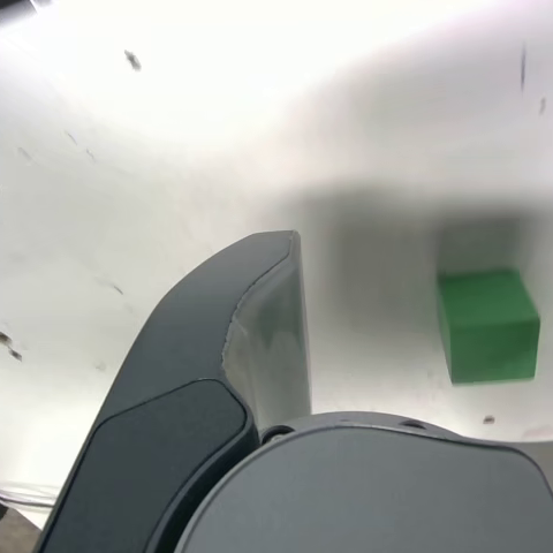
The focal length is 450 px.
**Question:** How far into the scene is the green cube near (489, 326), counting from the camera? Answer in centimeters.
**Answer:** 20.4 cm

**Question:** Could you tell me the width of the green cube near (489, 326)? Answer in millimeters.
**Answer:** 42 mm

